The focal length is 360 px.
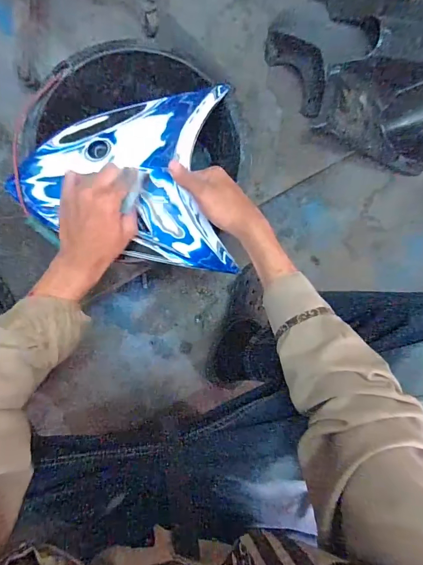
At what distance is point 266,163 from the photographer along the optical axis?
2.832 feet

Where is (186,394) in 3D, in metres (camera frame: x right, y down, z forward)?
(-0.055, 0.246, 0.769)

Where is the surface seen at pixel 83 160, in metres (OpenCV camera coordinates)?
(-0.175, -0.164, 0.503)

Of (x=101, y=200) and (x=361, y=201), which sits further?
(x=361, y=201)

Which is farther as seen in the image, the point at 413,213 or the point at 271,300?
the point at 413,213

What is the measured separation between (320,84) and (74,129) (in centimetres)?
55.1

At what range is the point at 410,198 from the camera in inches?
35.28

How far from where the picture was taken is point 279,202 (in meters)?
0.850

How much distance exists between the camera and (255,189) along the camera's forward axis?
2.717 feet

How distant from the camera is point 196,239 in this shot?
1.692 ft

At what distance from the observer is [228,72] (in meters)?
0.833

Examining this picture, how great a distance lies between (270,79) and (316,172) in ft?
0.743

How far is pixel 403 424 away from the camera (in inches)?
13.43

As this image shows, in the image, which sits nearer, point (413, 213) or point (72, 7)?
point (72, 7)

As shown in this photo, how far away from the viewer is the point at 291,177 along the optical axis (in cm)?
85.9

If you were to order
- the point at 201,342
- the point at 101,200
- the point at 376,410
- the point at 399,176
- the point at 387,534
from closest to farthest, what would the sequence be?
the point at 387,534 < the point at 376,410 < the point at 101,200 < the point at 201,342 < the point at 399,176

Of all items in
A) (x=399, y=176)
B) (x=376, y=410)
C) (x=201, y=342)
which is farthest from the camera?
(x=399, y=176)

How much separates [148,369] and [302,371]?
46.4 cm

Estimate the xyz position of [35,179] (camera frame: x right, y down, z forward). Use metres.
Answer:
(-0.244, -0.140, 0.505)

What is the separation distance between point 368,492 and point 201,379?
0.512m

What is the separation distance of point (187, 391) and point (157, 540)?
1.460 feet

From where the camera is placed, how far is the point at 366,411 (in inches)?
13.40

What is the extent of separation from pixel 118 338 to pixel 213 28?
0.705 m
